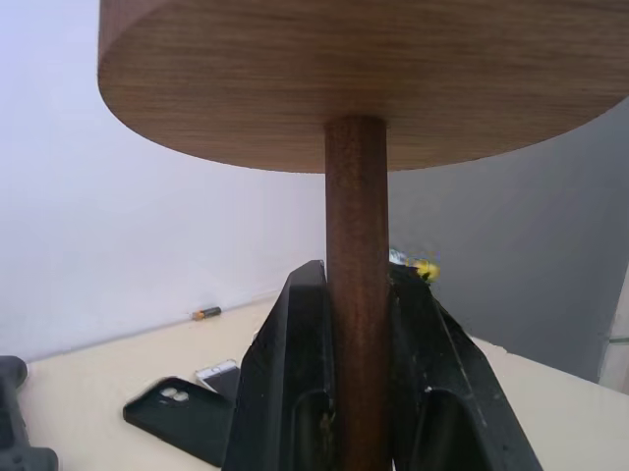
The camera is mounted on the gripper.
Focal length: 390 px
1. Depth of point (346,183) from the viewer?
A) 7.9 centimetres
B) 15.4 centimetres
A
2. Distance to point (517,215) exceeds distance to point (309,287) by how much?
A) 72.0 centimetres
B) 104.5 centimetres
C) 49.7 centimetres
A
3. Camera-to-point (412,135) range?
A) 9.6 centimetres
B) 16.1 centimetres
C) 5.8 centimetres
A
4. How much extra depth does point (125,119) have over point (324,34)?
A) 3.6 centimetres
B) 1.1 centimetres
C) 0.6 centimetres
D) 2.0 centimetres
A
